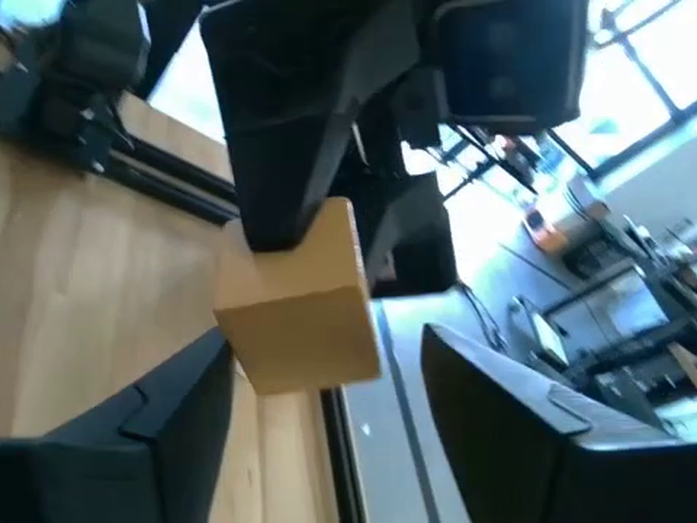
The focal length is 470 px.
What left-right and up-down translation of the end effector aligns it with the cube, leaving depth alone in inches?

left: 0.3 inches and up: 0.6 inches

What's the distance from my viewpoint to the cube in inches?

3.8 inches

